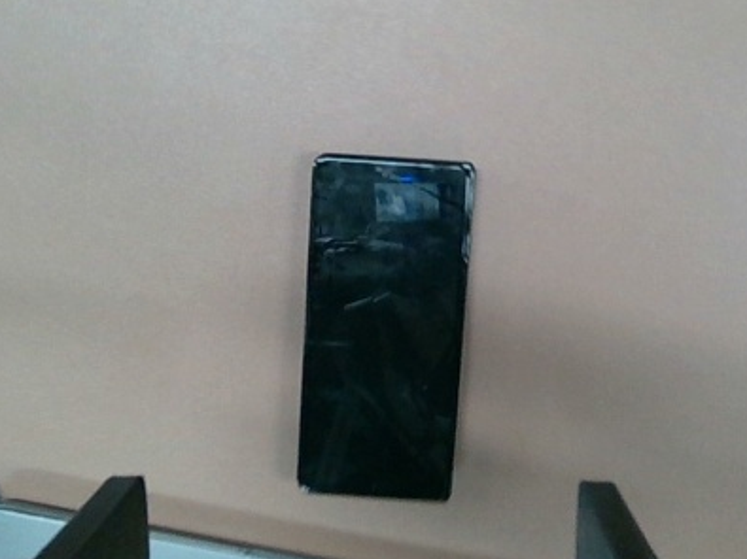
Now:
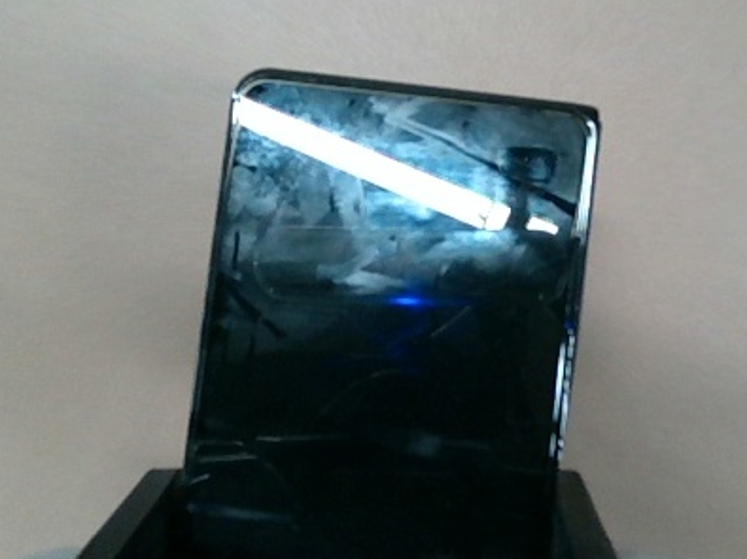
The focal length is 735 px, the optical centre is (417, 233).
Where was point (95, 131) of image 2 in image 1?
[155, 182]
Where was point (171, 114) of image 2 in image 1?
[202, 164]
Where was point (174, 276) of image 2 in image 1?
[219, 269]
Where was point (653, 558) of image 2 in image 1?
[559, 415]
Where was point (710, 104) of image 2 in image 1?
[553, 111]
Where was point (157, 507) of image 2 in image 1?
on the gripper
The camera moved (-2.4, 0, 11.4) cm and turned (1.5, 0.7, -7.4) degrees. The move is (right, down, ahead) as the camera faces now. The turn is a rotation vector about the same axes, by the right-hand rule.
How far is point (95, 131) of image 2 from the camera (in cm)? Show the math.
In image 1: (155, 182)
Lens distortion: small
Corrected for the turn = (155, 182) rotated by (-1.5, -0.7, 7.4) degrees = (153, 167)
Parallax in x = 153 - 95 = 58 px
Pixels from centre = 153 - 417 = -264 px
Depth = (focal length * move right - pixels from centre * move ahead) / parallax = (735 * (-2.4) - (-264) * 11.4) / 58 = (-1764 - (-3009.6)) / 58 = 1245.6 / 58 = 21.5 cm
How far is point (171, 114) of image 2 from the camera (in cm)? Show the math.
In image 1: (202, 164)
Lens distortion: small
Corrected for the turn = (202, 164) rotated by (-1.5, -0.7, 7.4) degrees = (202, 155)
Parallax in y = 155 - 114 = 41 px
Pixels from centre = 155 - 233 = -78 px
Depth = (focal length * move down - pixels from centre * move ahead) / parallax = (735 * 0 - (-78) * 11.4) / 41 = (0 - (-889.2)) / 41 = 889.2 / 41 = 21.7 cm
